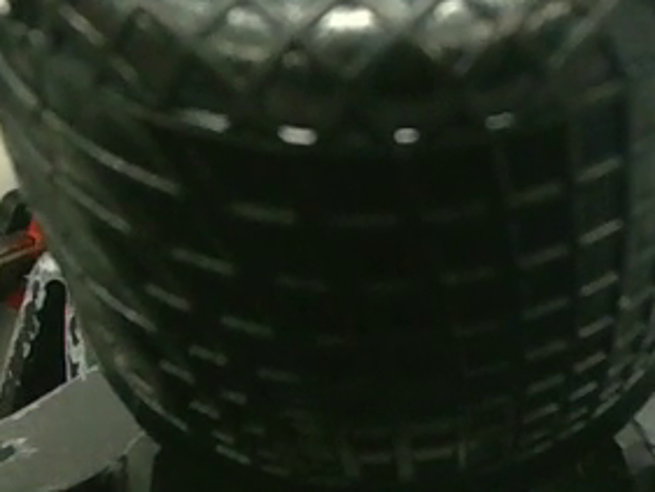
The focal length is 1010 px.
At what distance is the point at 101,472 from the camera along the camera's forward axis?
7.1cm

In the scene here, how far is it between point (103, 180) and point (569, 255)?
0.088 ft

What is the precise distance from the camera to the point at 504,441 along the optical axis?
7.1 centimetres

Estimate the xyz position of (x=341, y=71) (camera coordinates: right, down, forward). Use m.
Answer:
(0.001, -0.009, 0.049)

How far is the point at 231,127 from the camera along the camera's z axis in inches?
1.99

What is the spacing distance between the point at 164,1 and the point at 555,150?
0.84 inches

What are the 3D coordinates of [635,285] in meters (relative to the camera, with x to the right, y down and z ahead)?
(0.019, 0.002, 0.063)

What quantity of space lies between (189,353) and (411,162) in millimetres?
23

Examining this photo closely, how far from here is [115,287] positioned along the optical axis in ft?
0.21

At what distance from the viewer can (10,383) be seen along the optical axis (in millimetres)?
177

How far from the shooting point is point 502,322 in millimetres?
60

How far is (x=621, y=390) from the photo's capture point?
73 millimetres

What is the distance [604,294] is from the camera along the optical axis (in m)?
0.06

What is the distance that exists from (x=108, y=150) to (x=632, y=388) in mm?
43

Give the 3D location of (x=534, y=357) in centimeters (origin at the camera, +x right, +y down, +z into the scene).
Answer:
(1.3, 0.7, 6.4)

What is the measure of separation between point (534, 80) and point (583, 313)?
0.061 ft

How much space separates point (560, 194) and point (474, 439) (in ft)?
0.07

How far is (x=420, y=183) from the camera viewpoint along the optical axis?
0.170 feet
